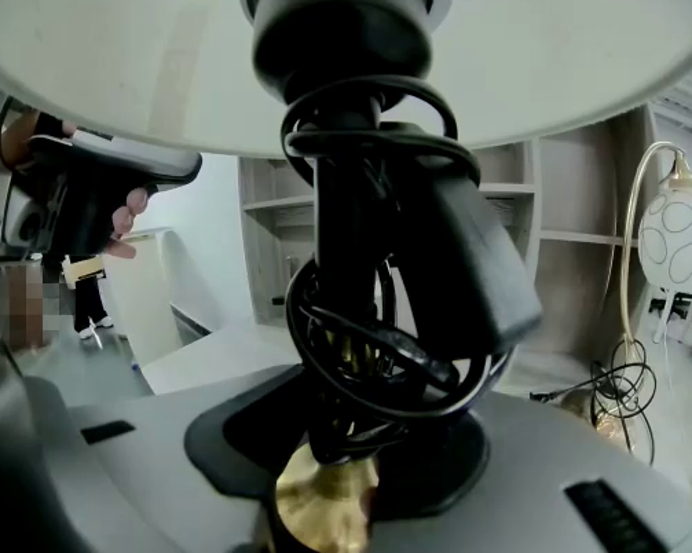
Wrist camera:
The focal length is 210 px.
Question: Tell me how far it is between the spot at (212,190) and the spot at (522,215). In millimeters, please.
Answer: Approximately 992 millimetres.

Question: What's the depth of the spot at (241,325) in this frame (millimeters)?
Answer: Approximately 527 millimetres.

Question: How far is it from the spot at (344,114) over to the spot at (241,366) (millimeters)?
Answer: Approximately 438 millimetres.

Question: Which of the spot at (154,286) and the spot at (233,361) is at the front, depth-wise?
Answer: The spot at (233,361).

Question: In three-dimensional space, how far apart are the spot at (241,325) and the spot at (233,361) (millimeters)?
Answer: Approximately 159 millimetres.

Question: What's the camera depth reading for the spot at (241,366) (millimeters)?
Answer: Approximately 369 millimetres.

Question: Does the camera see the spot at (212,190) from a shorter distance than the spot at (344,114)? Write 1 for yes and 0 for no.
Answer: 0

Question: Let me know whether the spot at (522,215) is farther from the camera than 500 millimetres. Write 1 for yes and 0 for no.
Answer: 0

